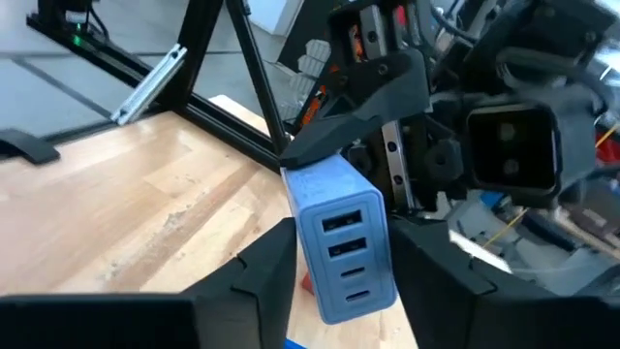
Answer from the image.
[INFO] the blue charger at (334, 198) real width: 27 mm
[INFO] the blue charger at (334, 198) real-world length: 60 mm
[INFO] distance from camera to the blue charger at (334, 198): 95 mm
